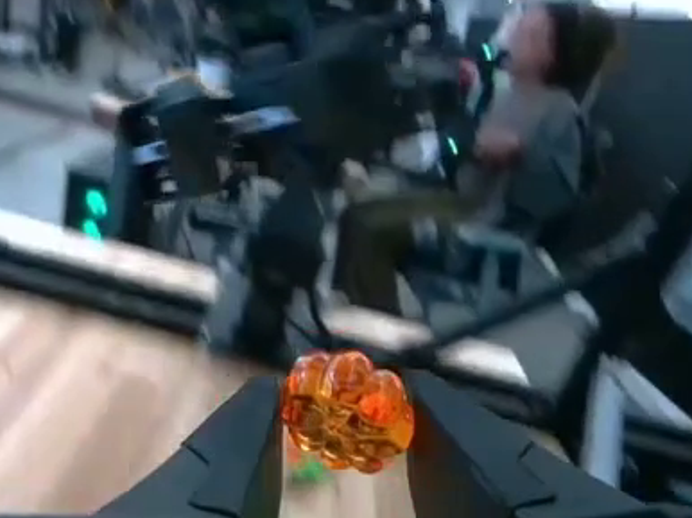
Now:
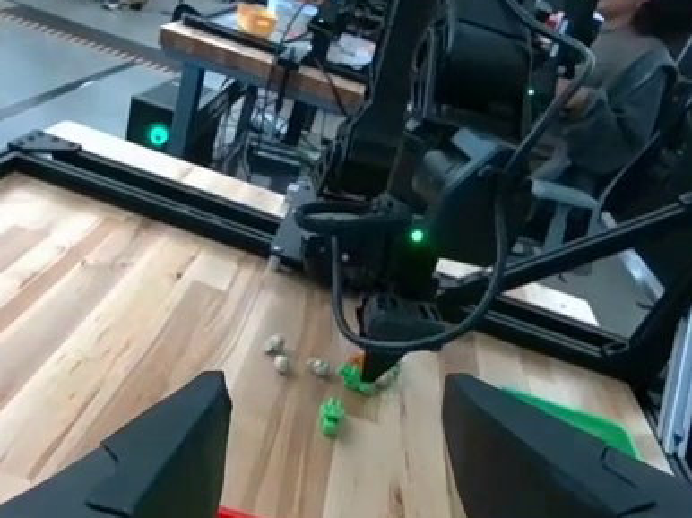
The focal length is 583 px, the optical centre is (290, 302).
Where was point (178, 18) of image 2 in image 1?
[107, 88]
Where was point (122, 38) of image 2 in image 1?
[58, 105]
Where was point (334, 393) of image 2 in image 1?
hidden
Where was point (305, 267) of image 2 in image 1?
[235, 346]
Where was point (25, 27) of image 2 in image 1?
out of view
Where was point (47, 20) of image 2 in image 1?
out of view
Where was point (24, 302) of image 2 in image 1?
out of view
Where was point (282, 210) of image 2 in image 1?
[212, 288]
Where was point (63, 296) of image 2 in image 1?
out of view
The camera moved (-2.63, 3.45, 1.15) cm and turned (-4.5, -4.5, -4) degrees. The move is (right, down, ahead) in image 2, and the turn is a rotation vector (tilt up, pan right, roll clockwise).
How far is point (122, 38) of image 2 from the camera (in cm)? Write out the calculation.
Match in image 1: (58, 105)
Lens distortion: small
Corrected for the turn = (58, 105) rotated by (4.5, 4.5, 4) degrees = (119, 44)
Disparity in y = 44 - 38 = 6 px, too small to triangulate
Depth by eye ~ 459.1 cm
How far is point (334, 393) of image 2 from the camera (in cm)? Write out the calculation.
Match in image 1: hidden, so can't triangulate
Depth by eye ~ 48.9 cm
